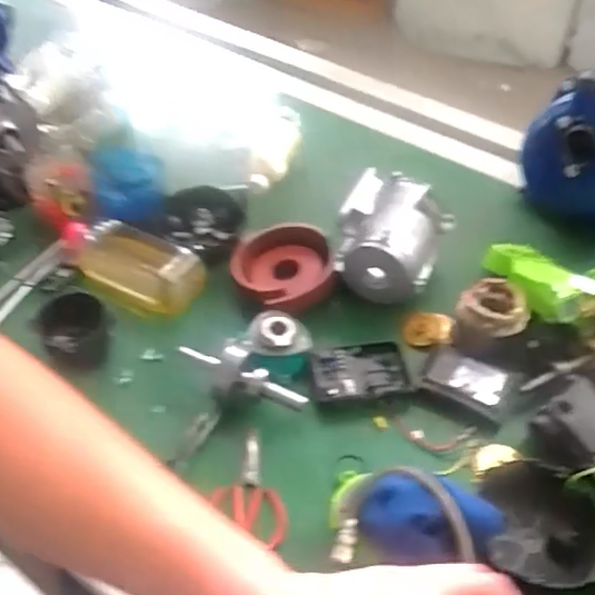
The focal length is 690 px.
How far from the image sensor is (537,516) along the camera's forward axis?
0.768 meters

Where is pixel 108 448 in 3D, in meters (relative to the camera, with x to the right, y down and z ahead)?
(-0.111, 0.089, 0.403)

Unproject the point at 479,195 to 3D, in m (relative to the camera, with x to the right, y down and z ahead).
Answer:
(0.321, -0.180, 1.218)

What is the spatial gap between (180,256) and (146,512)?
25.24 inches

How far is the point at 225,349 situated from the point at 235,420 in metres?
0.091

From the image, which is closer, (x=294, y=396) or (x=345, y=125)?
(x=294, y=396)

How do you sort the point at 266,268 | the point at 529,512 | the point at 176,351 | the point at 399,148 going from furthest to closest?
the point at 399,148 > the point at 266,268 > the point at 176,351 > the point at 529,512

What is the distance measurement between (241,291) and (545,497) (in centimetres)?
48.6

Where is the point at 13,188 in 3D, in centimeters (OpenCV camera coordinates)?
(-48.5, -18.6, 117.6)

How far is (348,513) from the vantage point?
0.750 metres

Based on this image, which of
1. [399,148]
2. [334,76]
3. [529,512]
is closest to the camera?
[529,512]

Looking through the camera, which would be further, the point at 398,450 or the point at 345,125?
the point at 345,125

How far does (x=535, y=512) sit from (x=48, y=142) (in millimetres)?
954

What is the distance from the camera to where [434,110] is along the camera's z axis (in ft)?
4.561

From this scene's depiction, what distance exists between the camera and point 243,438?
0.855 meters

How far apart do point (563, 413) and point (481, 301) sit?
17.9cm

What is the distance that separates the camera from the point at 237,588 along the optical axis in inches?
14.52

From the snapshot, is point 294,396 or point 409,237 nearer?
point 294,396

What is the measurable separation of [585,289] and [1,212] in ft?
2.990

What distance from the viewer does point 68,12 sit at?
186.5 centimetres

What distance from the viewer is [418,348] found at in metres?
0.959

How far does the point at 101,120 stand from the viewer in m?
1.261

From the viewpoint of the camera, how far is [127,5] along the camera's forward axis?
5.873 ft
